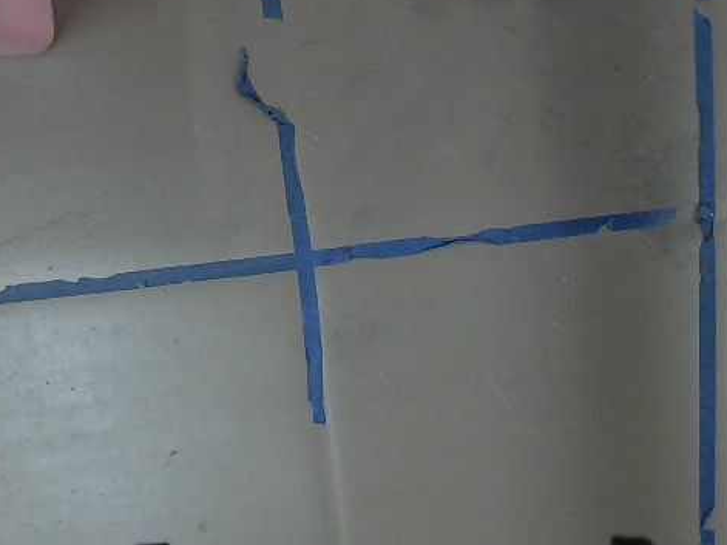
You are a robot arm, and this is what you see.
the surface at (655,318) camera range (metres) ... 0.44
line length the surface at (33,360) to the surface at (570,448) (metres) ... 0.33
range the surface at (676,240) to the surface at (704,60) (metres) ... 0.10
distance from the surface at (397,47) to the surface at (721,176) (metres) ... 0.20
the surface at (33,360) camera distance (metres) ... 0.42
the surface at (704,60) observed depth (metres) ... 0.42
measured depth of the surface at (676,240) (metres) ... 0.43
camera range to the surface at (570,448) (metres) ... 0.45
